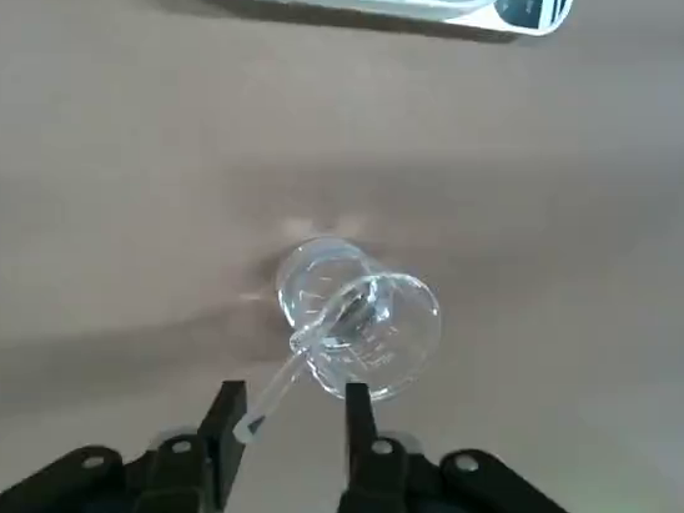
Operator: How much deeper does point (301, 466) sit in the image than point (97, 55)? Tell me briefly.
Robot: Estimated 3.8 inches.
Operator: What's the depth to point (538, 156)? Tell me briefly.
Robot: Somewhere near 11.4 inches.
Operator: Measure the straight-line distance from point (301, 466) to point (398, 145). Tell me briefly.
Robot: Roughly 7.7 inches.
